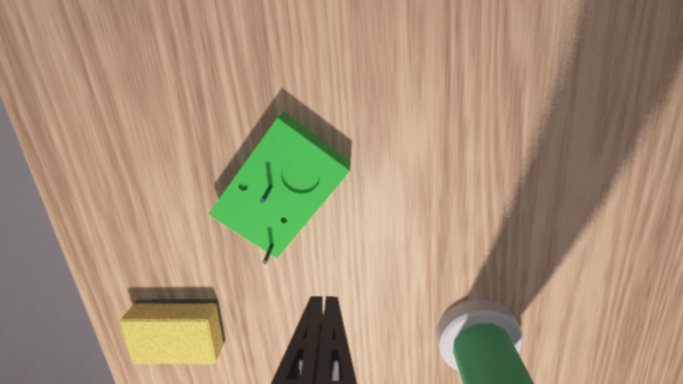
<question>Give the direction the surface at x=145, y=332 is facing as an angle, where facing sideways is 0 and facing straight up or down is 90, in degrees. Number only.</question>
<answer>90</answer>
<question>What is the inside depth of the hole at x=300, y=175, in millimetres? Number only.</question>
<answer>4</answer>
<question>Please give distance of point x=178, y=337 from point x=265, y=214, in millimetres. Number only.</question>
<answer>177</answer>
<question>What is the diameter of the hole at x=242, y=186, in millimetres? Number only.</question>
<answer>9</answer>
